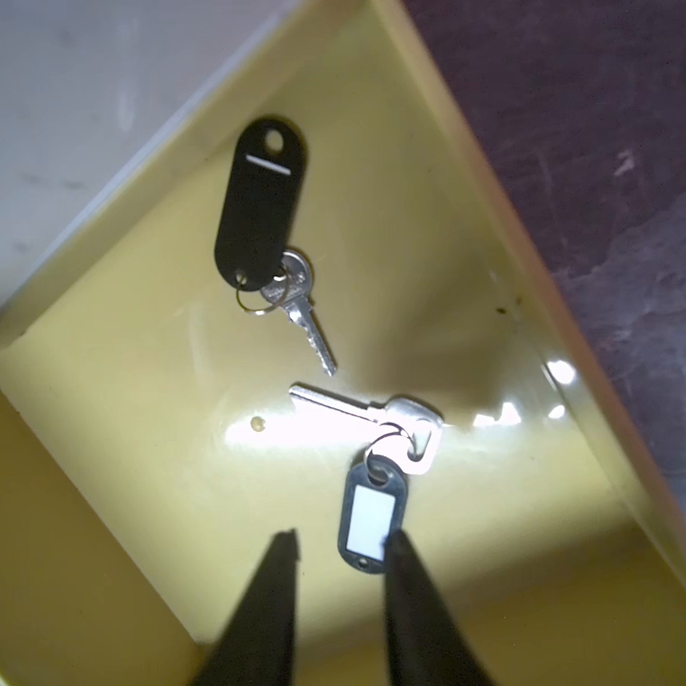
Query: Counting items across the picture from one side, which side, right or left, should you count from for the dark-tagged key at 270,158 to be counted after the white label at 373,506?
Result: Right
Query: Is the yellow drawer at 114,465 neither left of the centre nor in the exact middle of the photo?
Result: No
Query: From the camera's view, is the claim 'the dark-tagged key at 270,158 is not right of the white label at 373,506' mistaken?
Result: No
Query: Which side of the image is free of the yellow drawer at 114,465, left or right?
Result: Right
